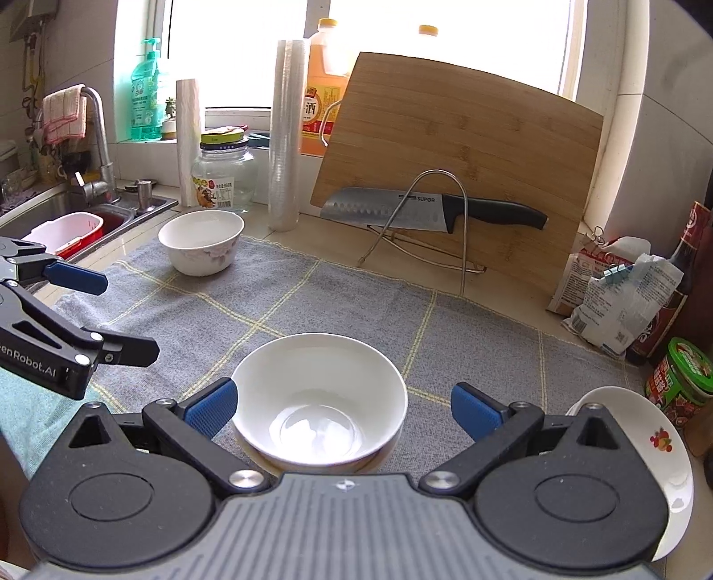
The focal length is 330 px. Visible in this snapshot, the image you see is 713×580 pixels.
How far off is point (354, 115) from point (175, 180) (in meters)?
0.469

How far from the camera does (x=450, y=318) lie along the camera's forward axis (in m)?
0.376

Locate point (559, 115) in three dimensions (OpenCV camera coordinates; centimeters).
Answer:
(26.9, -23.8, 29.8)

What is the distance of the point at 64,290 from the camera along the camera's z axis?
343 millimetres

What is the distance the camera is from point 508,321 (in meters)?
0.381

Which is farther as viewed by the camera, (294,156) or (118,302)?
(294,156)

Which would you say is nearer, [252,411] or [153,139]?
[252,411]

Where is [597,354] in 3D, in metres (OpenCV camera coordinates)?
(0.335, 0.064, 0.342)

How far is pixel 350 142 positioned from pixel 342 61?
6.59 inches

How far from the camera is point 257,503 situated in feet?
0.149

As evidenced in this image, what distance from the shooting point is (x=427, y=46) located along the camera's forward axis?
37.9cm

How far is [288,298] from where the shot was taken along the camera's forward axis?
0.375 meters

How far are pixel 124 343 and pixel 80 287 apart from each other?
4.14 inches

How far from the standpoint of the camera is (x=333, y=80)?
43.4cm

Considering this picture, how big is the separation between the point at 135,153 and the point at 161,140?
97 mm

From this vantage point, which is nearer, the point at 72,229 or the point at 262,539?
the point at 262,539

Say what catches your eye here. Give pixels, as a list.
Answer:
- sink [53, 209]

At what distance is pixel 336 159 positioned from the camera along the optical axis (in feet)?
1.425
